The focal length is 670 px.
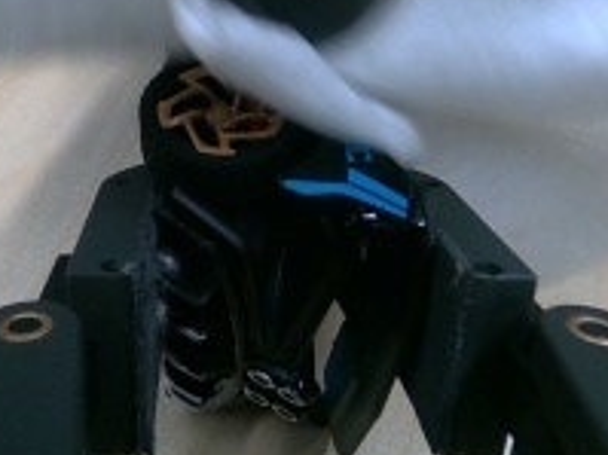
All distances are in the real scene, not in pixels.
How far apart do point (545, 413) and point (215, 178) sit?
43 mm

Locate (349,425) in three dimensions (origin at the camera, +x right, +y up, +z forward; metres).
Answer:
(0.006, -0.027, 0.093)

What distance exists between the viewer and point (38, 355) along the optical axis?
0.200 feet

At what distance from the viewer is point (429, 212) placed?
8.6 cm

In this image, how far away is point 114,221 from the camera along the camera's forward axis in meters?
0.078

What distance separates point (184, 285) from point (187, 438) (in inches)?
2.10

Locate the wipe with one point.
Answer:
(542, 80)

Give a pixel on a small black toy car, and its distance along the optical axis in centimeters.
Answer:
[249, 251], 8.1 centimeters

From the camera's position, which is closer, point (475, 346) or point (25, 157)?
point (475, 346)

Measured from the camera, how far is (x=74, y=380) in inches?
2.32

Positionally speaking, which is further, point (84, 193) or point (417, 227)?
point (84, 193)

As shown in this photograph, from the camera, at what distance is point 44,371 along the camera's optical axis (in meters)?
0.059

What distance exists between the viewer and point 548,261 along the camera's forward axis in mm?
159

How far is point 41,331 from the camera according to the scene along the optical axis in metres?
0.064

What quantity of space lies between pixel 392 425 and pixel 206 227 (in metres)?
0.071

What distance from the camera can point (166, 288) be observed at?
8.5 cm

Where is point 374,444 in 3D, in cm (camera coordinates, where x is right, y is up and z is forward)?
(1.3, -4.1, 13.2)

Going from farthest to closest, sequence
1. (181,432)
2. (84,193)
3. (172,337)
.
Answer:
(84,193) > (181,432) > (172,337)
